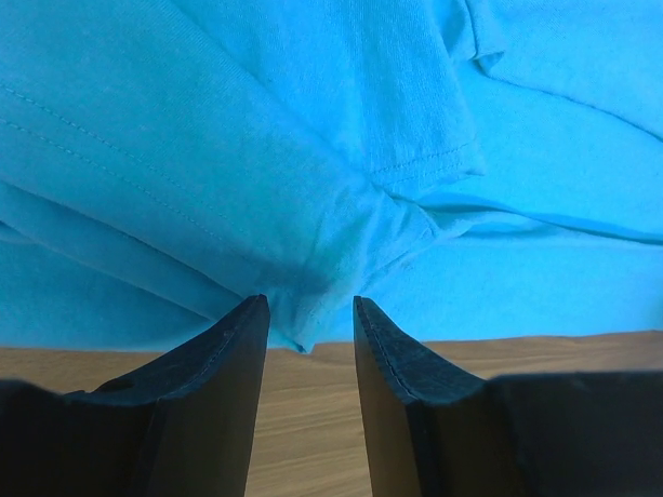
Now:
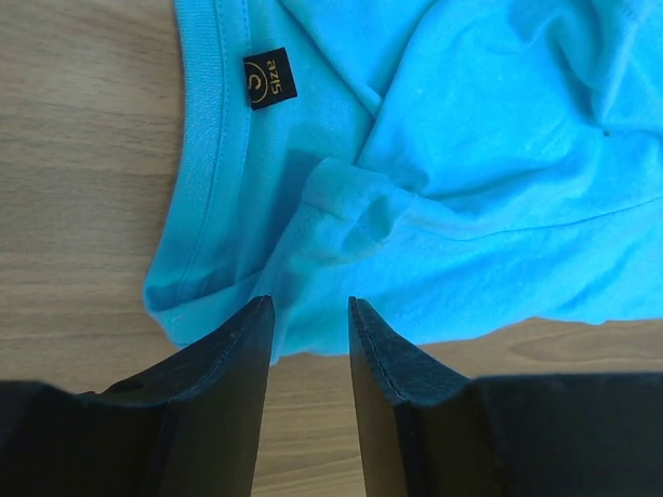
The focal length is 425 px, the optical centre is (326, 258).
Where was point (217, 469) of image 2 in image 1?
on the gripper
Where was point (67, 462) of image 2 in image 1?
on the gripper
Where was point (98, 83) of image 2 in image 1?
out of view
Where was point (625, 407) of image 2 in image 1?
on the gripper
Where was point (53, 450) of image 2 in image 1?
on the gripper
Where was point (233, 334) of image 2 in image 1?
on the gripper
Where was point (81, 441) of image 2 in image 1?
on the gripper
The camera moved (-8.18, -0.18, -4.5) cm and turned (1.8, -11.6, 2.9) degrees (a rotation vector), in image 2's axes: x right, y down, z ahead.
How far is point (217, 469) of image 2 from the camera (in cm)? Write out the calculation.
Match in image 1: it moves with the camera, so can't triangulate
Estimated depth ≈ 8.2 cm
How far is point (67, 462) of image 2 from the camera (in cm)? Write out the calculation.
Match in image 1: it moves with the camera, so can't triangulate
Estimated depth ≈ 4.1 cm
